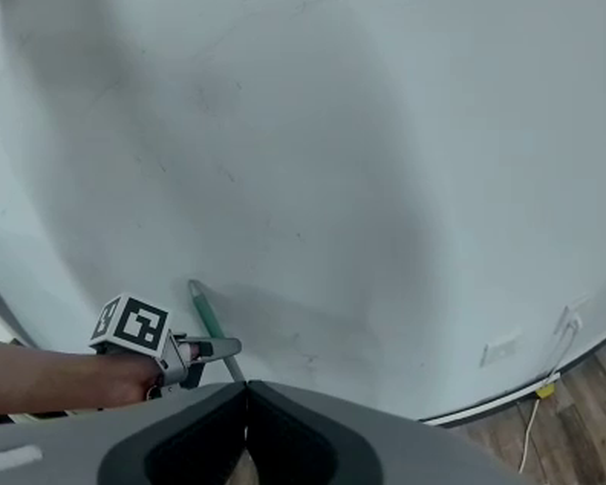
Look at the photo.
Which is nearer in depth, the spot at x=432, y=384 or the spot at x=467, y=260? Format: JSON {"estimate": "spot at x=467, y=260"}
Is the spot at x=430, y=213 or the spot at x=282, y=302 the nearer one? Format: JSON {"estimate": "spot at x=430, y=213"}
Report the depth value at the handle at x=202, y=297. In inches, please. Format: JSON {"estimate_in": 12.3}
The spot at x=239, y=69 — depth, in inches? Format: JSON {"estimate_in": 7.8}
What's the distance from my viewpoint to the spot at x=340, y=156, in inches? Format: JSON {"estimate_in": 9.7}
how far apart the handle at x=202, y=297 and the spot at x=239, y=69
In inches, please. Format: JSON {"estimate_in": 11.4}
